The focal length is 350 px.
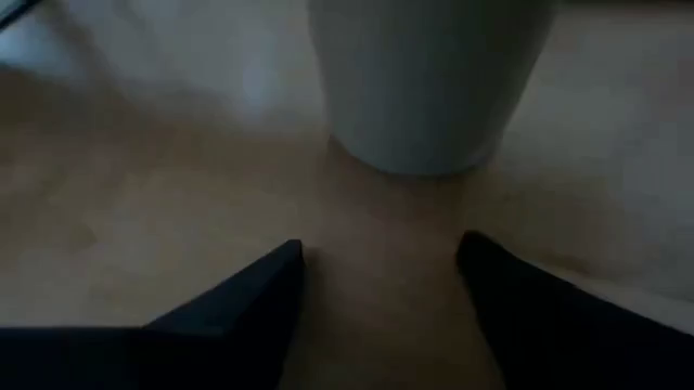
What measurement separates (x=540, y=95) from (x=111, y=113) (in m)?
0.18

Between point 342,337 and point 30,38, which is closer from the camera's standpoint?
point 342,337

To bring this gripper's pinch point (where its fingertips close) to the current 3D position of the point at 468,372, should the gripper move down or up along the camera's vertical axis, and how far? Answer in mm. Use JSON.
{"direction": "down", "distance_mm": 25}

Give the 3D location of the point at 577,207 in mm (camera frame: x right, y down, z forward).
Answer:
(71, 4, 109)

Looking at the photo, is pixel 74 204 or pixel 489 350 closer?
pixel 489 350

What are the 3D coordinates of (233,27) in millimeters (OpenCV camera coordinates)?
(-59, -86, 179)

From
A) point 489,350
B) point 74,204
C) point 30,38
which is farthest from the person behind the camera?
point 30,38

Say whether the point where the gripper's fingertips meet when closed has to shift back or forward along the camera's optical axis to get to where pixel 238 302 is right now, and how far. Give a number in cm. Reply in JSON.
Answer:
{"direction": "back", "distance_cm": 4.3}

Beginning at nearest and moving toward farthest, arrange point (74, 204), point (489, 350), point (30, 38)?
1. point (489, 350)
2. point (74, 204)
3. point (30, 38)

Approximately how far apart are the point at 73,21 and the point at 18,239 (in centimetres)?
14.6

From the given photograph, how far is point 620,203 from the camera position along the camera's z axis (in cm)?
10.9

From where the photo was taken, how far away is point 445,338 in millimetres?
93

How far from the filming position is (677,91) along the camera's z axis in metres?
0.13

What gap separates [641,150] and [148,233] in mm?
167

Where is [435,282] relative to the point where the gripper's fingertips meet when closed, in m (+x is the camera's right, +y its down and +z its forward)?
(0.014, 0.007, -0.007)

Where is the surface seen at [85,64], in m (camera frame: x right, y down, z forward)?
(-0.130, -0.065, 0.172)

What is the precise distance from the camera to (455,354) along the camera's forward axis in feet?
0.30

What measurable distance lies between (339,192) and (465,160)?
4.4 centimetres

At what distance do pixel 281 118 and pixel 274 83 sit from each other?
0.070 ft

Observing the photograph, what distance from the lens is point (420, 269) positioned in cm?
10.4

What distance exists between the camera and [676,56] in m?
0.14

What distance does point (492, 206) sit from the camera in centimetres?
11.4

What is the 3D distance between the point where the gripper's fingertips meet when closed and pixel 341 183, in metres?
0.03

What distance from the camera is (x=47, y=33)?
19.5 cm

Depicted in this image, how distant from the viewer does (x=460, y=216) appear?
113 millimetres

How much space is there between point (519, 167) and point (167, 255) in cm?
11.9

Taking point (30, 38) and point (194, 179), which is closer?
point (194, 179)
